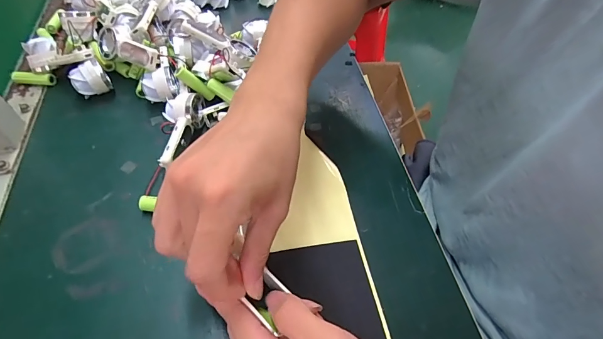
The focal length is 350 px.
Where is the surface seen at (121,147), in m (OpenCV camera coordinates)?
(-0.197, -0.024, 0.384)

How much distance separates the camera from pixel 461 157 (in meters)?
0.380

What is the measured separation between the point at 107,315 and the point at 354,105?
33.6cm

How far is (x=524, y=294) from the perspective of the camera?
1.056ft

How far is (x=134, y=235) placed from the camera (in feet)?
1.055

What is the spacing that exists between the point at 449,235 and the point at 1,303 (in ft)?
1.364

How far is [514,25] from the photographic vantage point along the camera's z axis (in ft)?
0.870

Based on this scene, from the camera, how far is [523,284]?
12.66 inches

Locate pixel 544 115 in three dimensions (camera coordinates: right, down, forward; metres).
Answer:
(0.183, -0.040, 0.264)

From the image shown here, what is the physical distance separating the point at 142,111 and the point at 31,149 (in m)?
0.119

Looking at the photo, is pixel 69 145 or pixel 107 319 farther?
pixel 69 145

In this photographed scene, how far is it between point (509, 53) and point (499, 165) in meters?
0.098

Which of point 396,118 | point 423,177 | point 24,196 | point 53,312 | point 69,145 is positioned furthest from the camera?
point 396,118

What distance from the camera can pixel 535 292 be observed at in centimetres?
31.1

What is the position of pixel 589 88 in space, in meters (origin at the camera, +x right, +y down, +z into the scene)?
(0.184, -0.051, 0.224)

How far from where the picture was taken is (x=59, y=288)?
29.1 cm

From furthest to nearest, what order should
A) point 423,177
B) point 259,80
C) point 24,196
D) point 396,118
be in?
1. point 396,118
2. point 423,177
3. point 24,196
4. point 259,80

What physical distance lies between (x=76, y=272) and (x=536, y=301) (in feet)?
1.318

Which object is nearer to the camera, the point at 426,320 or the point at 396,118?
the point at 426,320

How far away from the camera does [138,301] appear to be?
28.7 centimetres

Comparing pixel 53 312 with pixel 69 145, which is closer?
pixel 53 312

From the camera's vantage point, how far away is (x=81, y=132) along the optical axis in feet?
1.307

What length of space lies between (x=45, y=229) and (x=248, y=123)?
233mm
